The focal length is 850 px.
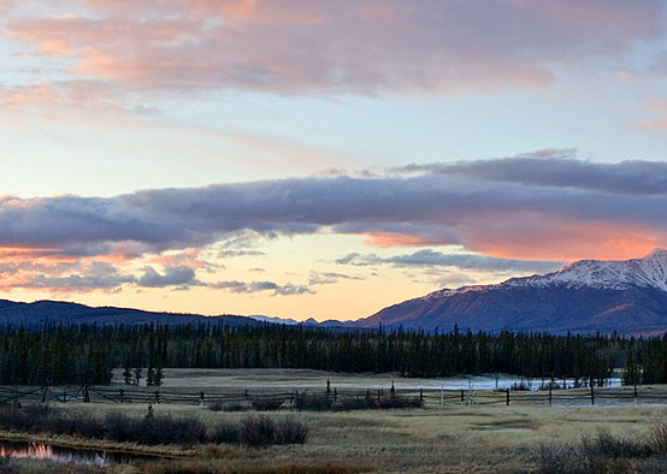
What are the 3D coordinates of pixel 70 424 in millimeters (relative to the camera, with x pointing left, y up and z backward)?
(12508, -9006, -41669)

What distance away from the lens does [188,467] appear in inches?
1249

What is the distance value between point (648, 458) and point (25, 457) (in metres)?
22.3

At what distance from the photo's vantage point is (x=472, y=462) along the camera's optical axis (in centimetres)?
3080

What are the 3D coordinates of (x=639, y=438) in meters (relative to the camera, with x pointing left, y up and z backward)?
(-10.58, -6.97, -28.04)

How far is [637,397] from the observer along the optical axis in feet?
179

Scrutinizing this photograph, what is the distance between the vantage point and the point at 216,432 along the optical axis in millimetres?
38917

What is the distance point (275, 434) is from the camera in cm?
3808

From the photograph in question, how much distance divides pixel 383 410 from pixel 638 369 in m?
35.5

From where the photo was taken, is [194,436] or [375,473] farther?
[194,436]

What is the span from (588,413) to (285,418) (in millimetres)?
15971

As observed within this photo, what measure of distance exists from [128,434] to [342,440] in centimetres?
997

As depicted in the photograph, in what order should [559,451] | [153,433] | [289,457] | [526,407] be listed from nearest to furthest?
[559,451]
[289,457]
[153,433]
[526,407]

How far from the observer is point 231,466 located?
3177 centimetres

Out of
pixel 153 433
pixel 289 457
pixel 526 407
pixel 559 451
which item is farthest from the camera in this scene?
pixel 526 407

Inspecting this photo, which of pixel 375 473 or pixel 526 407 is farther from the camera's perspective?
pixel 526 407

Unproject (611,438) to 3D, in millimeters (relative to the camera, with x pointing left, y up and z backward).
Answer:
(-9247, -6729, -27164)

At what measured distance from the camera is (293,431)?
38.9 meters

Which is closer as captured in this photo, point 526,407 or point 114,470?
point 114,470

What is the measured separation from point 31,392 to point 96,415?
974 centimetres

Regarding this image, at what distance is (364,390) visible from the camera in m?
67.5

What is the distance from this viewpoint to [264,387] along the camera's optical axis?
243ft

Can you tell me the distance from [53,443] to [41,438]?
1.25m
